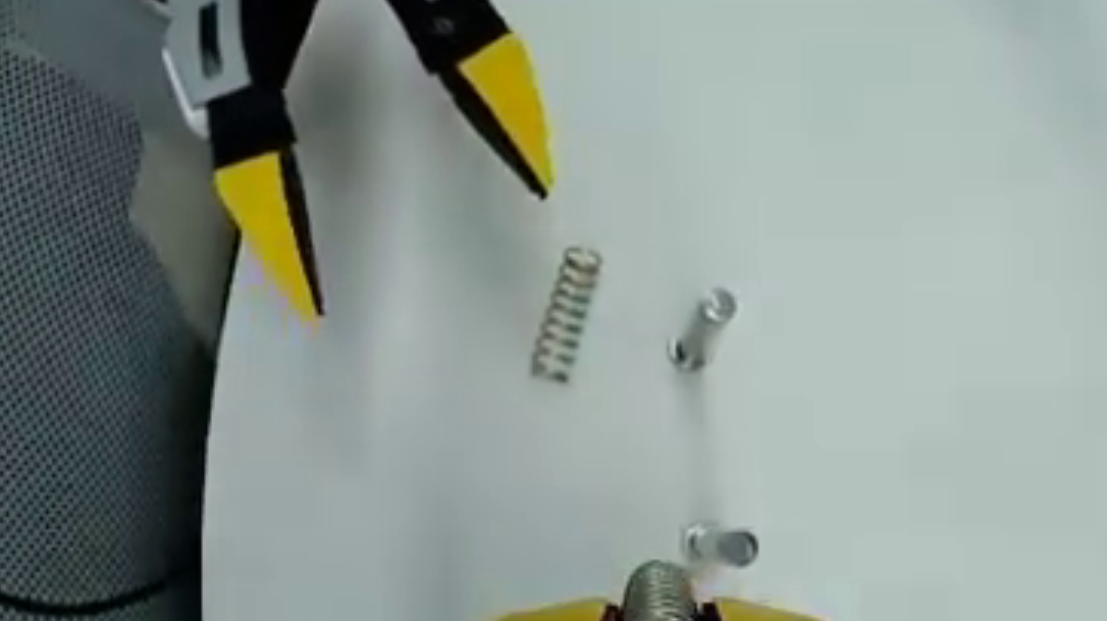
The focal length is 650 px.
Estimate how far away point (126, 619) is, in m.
0.177
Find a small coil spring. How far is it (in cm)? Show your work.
Position in the image: (555, 356)
Endpoints: (547, 377), (584, 248)
Span in pixels = √((584 - 547)² + (377 - 248)²) = 134 px
True span ≈ 5.3 cm
Distance from the camera = focal length × true span / span in pixels = 650 × 5.3 / 134 = 25.7 cm
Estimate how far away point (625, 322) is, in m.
0.256
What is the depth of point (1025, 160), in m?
0.304
